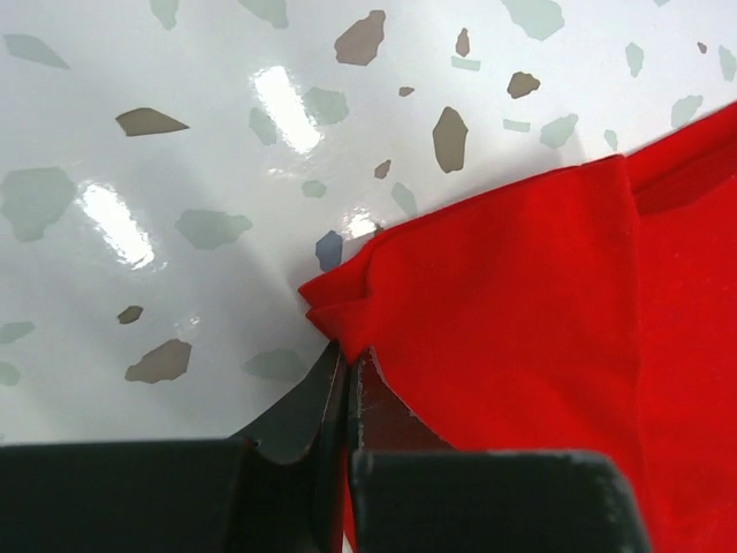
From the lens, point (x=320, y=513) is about 6.2 centimetres away.
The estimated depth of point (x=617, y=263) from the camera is 16.4 centimetres.
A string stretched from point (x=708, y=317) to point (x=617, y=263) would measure 5.7 centimetres.
